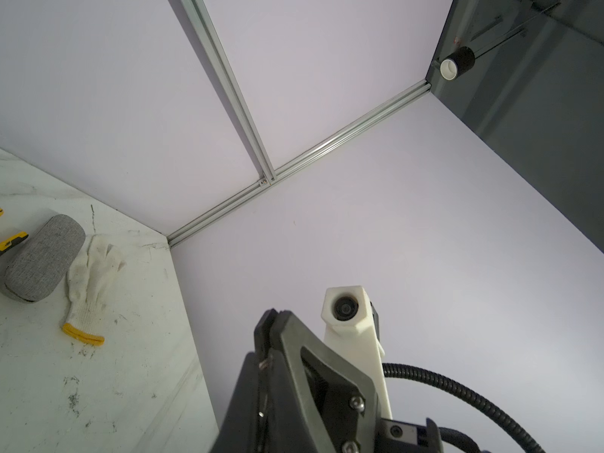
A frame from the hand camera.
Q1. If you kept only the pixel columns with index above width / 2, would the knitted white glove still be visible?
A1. no

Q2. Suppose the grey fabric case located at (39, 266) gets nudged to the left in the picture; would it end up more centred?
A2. no

